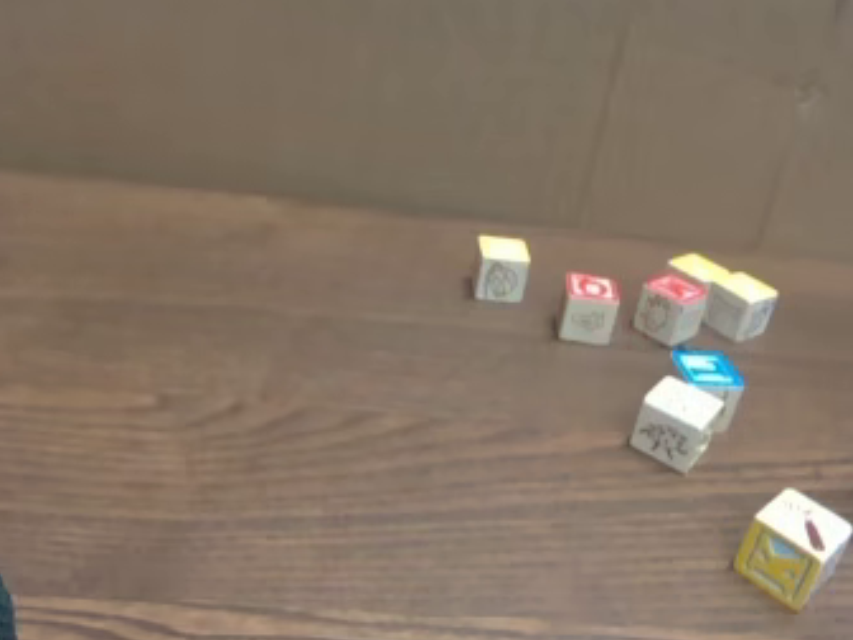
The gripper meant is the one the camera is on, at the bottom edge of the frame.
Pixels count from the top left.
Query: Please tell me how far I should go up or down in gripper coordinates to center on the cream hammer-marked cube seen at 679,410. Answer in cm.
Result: 13.5 down
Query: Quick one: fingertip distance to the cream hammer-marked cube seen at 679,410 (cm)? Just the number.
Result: 31.3
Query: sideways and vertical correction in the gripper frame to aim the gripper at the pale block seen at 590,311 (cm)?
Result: 9.1 to the right, 13.1 down
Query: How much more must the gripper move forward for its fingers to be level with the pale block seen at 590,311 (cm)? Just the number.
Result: 35.9
